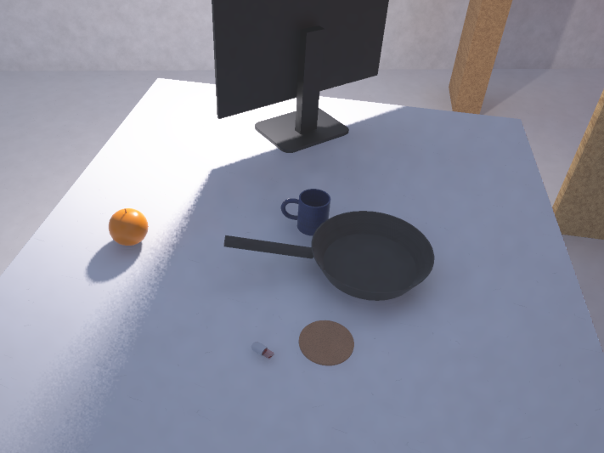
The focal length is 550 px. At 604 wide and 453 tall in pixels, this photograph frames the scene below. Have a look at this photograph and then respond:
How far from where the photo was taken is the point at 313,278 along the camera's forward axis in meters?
1.071

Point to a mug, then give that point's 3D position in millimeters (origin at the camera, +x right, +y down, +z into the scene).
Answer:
(307, 213), at (12, -26, 1134)

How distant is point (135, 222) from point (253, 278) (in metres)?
0.255

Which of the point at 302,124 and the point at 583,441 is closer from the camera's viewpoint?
the point at 583,441

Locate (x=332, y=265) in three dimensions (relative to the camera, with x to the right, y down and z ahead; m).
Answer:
(0.061, 0.077, 1.096)

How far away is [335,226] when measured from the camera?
1153mm

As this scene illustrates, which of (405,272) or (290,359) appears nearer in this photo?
(290,359)

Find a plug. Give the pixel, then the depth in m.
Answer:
(262, 349), 0.916 m

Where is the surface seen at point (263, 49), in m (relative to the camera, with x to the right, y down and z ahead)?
(-0.088, -0.409, 1.289)

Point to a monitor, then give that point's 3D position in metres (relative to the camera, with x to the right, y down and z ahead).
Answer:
[295,48], at (-0.016, -0.428, 1.342)

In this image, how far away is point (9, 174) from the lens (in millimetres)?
2336

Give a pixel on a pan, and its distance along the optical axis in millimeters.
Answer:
(360,253), 1128 millimeters

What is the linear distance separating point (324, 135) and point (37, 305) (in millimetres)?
819

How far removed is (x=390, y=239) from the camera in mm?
1167

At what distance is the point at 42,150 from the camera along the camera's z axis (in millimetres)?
2490

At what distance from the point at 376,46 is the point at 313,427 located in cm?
105.5

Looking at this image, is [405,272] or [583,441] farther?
[405,272]

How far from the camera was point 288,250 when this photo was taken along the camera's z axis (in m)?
1.056

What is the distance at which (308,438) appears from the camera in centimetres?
81.2

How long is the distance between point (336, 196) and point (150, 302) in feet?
1.632

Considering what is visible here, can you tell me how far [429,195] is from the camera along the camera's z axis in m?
1.309
